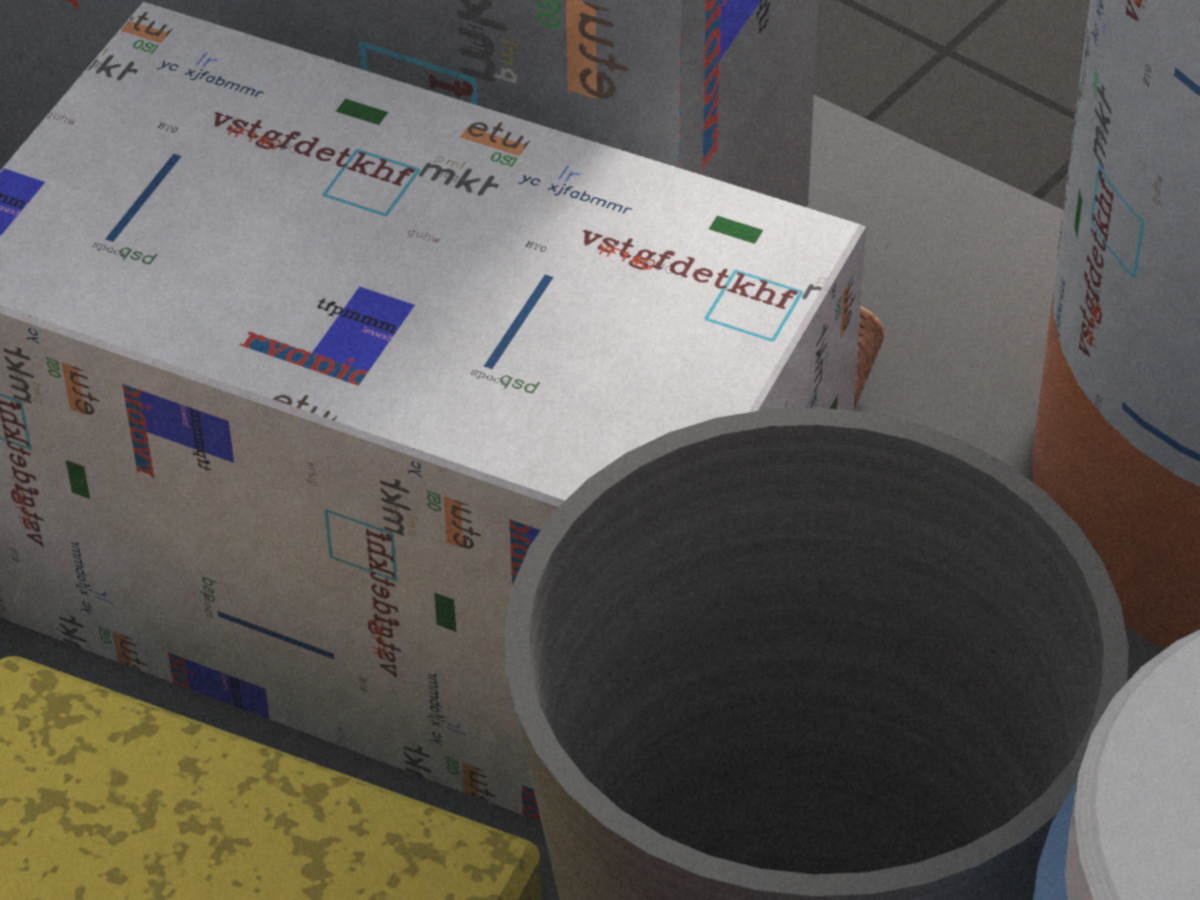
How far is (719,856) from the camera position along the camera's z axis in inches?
19.02

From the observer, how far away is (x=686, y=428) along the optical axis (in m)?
0.43

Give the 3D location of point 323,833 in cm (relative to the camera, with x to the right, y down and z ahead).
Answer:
(-4.0, 5.5, 47.8)

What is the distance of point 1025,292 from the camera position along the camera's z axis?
58.8 cm

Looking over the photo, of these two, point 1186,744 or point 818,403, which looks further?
point 818,403

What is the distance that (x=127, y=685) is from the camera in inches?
20.93

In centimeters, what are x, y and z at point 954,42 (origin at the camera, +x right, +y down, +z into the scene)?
(6.8, -7.8, 63.5)

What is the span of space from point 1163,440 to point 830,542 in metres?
0.08

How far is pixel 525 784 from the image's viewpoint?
50.6cm

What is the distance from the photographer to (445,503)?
1.525 ft

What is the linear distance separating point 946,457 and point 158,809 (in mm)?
131

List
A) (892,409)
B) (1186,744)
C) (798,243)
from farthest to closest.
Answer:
(892,409) → (798,243) → (1186,744)

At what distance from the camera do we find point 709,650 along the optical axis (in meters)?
0.46

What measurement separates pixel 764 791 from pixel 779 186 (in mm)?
142

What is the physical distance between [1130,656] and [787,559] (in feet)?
0.35

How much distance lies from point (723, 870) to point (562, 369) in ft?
0.35

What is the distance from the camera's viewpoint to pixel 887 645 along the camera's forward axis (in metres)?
0.45

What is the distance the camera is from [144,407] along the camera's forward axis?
481 millimetres

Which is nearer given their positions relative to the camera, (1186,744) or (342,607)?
(1186,744)

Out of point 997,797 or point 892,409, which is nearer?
point 997,797

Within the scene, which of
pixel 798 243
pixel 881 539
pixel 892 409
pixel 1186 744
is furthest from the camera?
pixel 892 409

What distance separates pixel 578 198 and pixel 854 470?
0.260 ft

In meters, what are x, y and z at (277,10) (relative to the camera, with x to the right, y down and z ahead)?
(-0.053, -0.072, 0.545)
